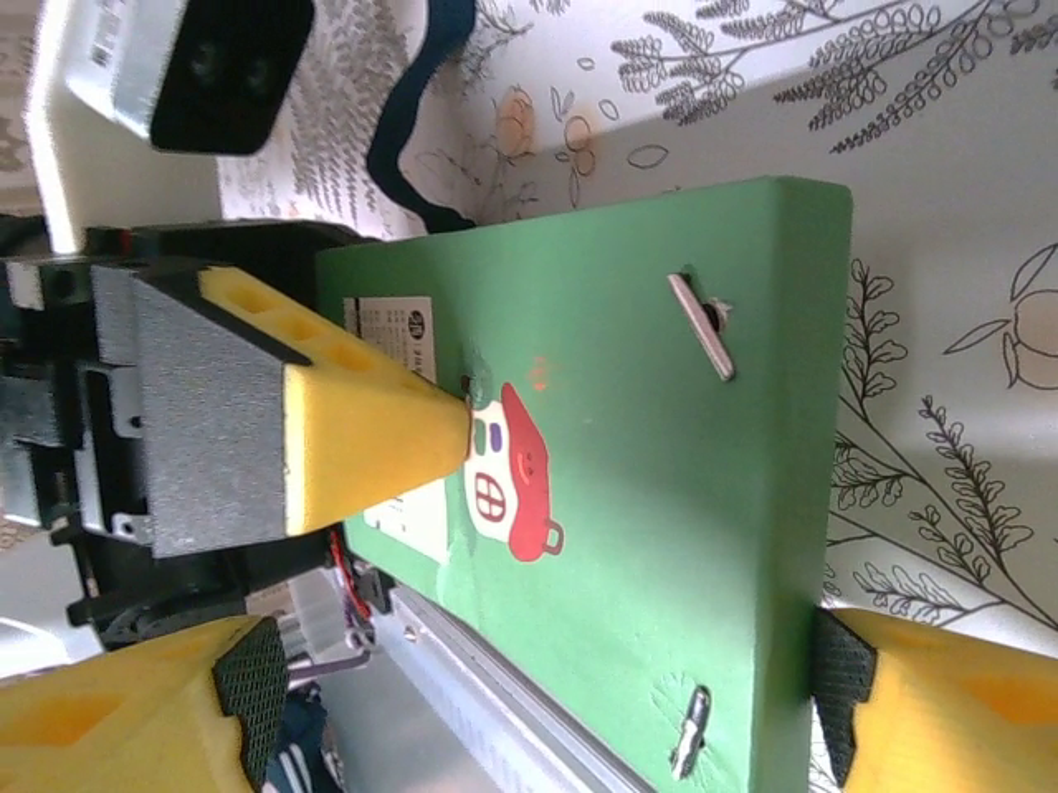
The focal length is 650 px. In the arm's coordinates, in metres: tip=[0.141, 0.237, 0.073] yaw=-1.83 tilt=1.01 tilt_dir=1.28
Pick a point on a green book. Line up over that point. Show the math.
Green book: at (662, 430)
Going straight down, the gripper lands at: (628, 599)
Offset right in the image: about 0.001 m
Offset up in the image: about 0.028 m
Image right, in the arm's axes = (cos(yaw), sin(yaw)) = (cos(-1.83), sin(-1.83)) = (-0.256, -0.967)
Image up, in the arm's axes = (-sin(yaw), cos(yaw)) = (0.967, -0.256)
Move = offset right * image right + offset up * image up = 0.001 * (-0.256, -0.967) + 0.028 * (0.967, -0.256) = (0.027, -0.008) m
Goal = tip + move = (0.141, 0.237) + (0.027, -0.008) = (0.168, 0.229) m
Length of the move = sqrt(0.027^2 + (-0.008)^2) = 0.028 m
Lined up already (within 0.02 m)? 0.028 >= 0.02, so no
